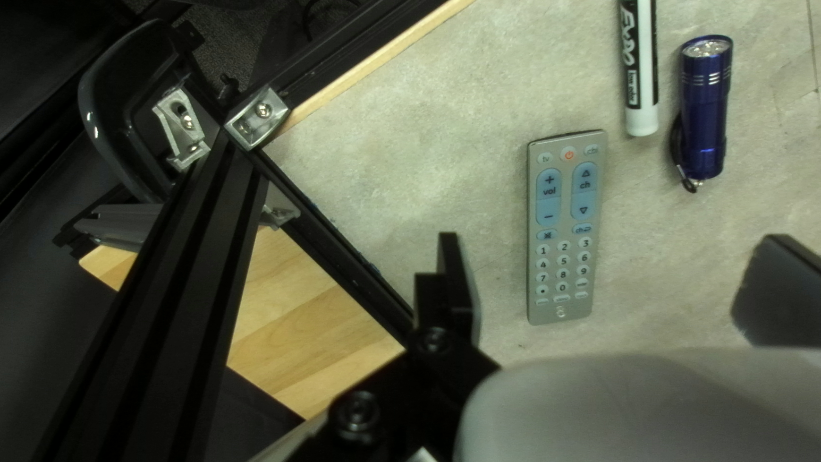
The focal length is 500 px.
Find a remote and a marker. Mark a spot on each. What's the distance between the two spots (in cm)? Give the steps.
Remote: pixel (565, 227), depth ≈ 33.5 cm
Marker: pixel (640, 55), depth ≈ 27.6 cm
Gap in the image plane ≈ 9.5 cm
Depth gap = 33.5 - 27.6 = 5.9 cm
Distance = √(gap in the image plane² + depth gap²) = √(9.5² + 5.9²) = 11.2 cm
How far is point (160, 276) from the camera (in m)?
0.185
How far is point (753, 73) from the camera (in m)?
0.308
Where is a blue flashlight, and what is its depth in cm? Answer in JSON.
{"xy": [704, 108], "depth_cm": 29.4}
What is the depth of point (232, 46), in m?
1.125
